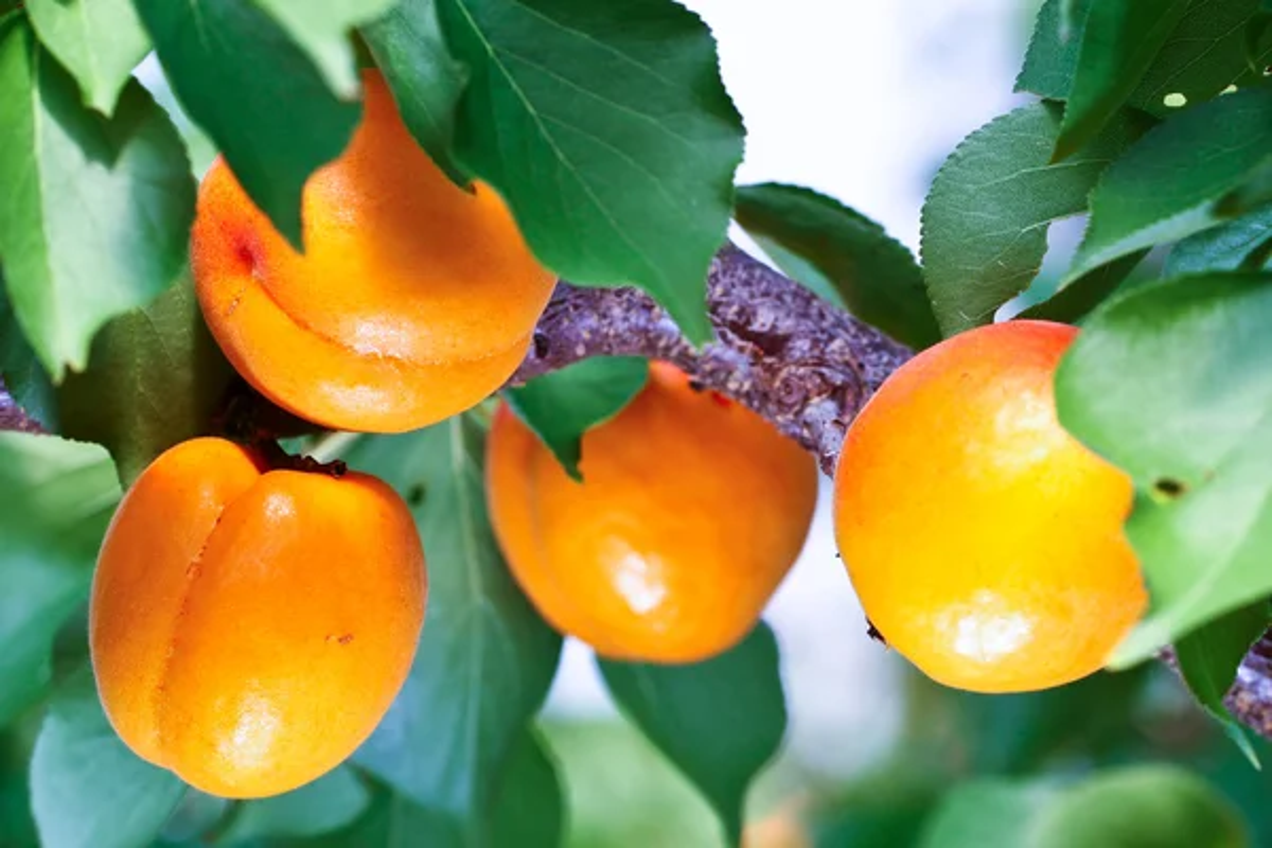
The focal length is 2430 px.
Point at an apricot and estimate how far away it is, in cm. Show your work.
Location: (369, 285)
Edges: (191, 263), (543, 306)
Size in the image = √((543 - 191)² + (306 - 263)²) = 355 px
Physical size ≈ 4.9 cm
Depth = focal length × physical size / size in the image = 2430 × 4.9 / 355 = 33.5 cm
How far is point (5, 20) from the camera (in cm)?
31.7
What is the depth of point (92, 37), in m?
0.305
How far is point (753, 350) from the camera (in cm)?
41.2
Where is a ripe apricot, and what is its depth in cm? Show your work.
Location: (984, 516)
Edges: (938, 346), (1035, 685)
Size in the image = √((1035 - 938)² + (685 - 346)²) = 353 px
Physical size ≈ 4.6 cm
Depth = focal length × physical size / size in the image = 2430 × 4.6 / 353 = 31.7 cm
